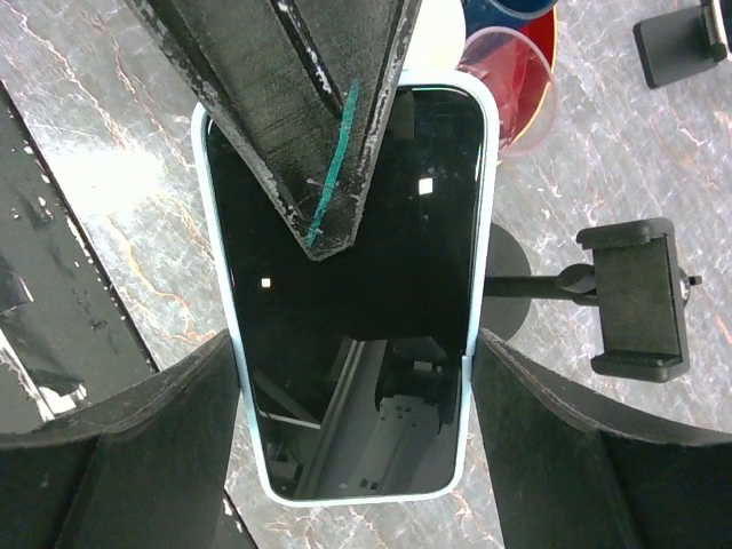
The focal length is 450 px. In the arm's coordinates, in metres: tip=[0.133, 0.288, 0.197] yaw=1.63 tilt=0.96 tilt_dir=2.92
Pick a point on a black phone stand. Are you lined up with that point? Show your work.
Black phone stand: pixel (635, 300)
Going straight down, the gripper lands at: (358, 337)
Gap right in the picture ≈ 0.143 m
Gap up in the picture ≈ 0.011 m
Picture right, in the arm's axes = (cos(yaw), sin(yaw)) = (cos(1.63), sin(1.63)) = (-0.059, 0.998)
Picture up, in the arm's axes = (-sin(yaw), cos(yaw)) = (-0.998, -0.059)
Move = gap right × picture right + gap up × picture up = 0.143 × (-0.059, 0.998) + 0.011 × (-0.998, -0.059) = (-0.019, 0.142) m
Target = tip + move = (0.133, 0.288) + (-0.019, 0.142) = (0.114, 0.430) m
Length of the move = √((-0.019)² + 0.142²) = 0.143 m
Lined up (within 0.02 m)? 0.143 ≥ 0.02, so no
